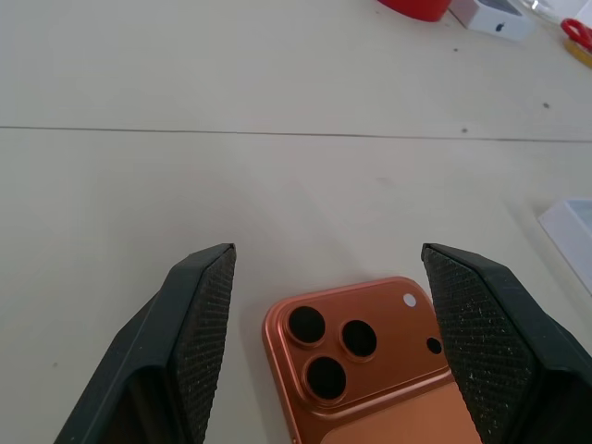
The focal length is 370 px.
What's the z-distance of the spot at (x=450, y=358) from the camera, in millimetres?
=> 88 millimetres
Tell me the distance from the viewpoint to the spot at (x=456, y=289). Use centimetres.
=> 8.4 centimetres
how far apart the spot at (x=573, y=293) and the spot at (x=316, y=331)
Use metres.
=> 0.169 metres
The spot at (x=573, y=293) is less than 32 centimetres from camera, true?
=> yes
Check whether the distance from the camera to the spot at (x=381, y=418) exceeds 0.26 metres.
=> no
